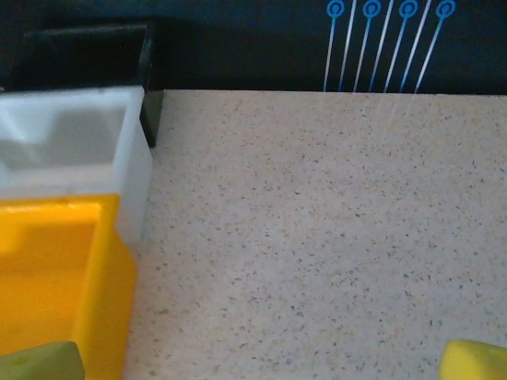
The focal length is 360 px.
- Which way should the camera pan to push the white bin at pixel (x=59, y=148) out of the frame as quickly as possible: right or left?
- right
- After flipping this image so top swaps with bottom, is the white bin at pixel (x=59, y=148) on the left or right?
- left
